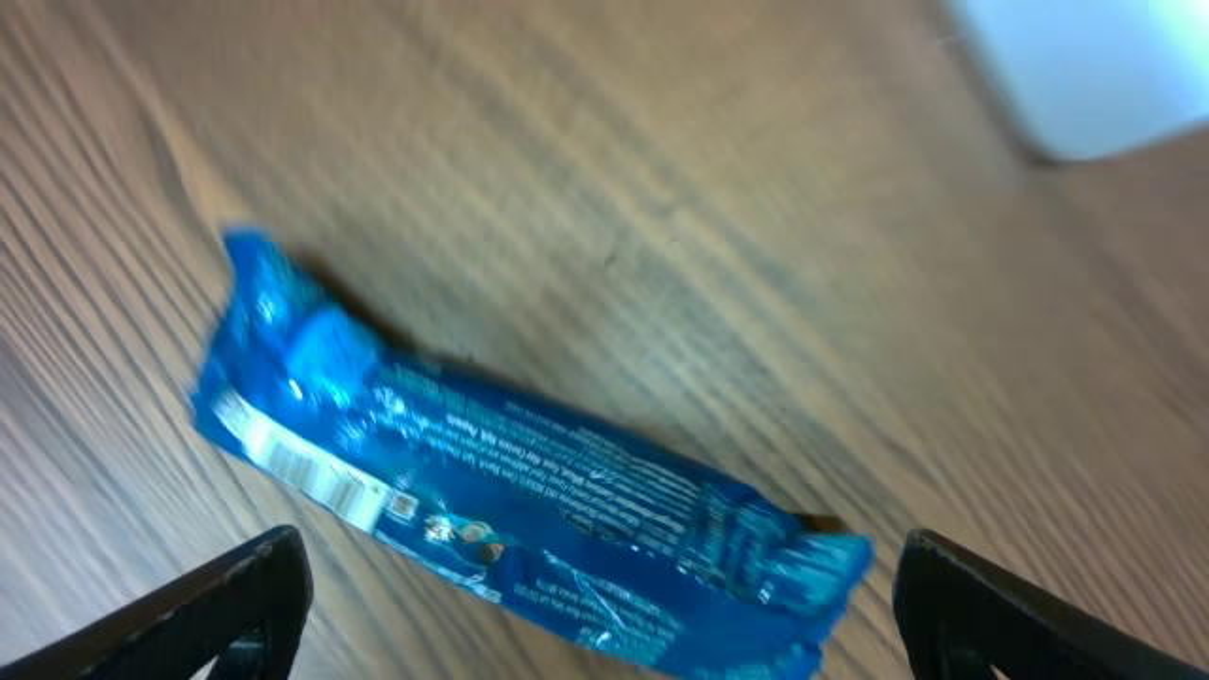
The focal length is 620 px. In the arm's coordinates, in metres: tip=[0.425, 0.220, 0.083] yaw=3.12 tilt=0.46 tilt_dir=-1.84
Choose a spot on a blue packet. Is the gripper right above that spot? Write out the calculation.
Blue packet: at (590, 529)
Spot straight below the gripper: (569, 475)
Gap right in the image ≈ 0.005 m
Gap up in the image ≈ -0.013 m
Image right, in the arm's axes = (cos(yaw), sin(yaw)) = (cos(3.12), sin(3.12)) = (-1.000, 0.022)
Image up, in the arm's axes = (-sin(yaw), cos(yaw)) = (-0.022, -1.000)
Move = gap right × image right + gap up × image up = 0.005 × (-1.000, 0.022) + (-0.013) × (-0.022, -1.000) = (-0.005, 0.013) m
Target = tip + move = (0.425, 0.220) + (-0.005, 0.013) = (0.420, 0.233) m
Distance to move = √((-0.005)² + 0.013²) = 0.014 m
Lined up (within 0.02 m)? 0.014 < 0.02, so yes
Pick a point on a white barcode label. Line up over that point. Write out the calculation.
White barcode label: at (354, 493)
Spot straight below the gripper: (569, 475)
Gap right in the image ≈ -0.054 m
Gap up in the image ≈ -0.003 m
Image right, in the arm's axes = (cos(yaw), sin(yaw)) = (cos(3.12), sin(3.12)) = (-1.000, 0.022)
Image up, in the arm's axes = (-sin(yaw), cos(yaw)) = (-0.022, -1.000)
Move = gap right × image right + gap up × image up = -0.054 × (-1.000, 0.022) + (-0.003) × (-0.022, -1.000) = (0.054, 0.002) m
Target = tip + move = (0.425, 0.220) + (0.054, 0.002) = (0.479, 0.222) m
Distance to move = √(0.054² + 0.002²) = 0.054 m
Lined up already (within 0.02 m)? 0.054 ≥ 0.02, so no
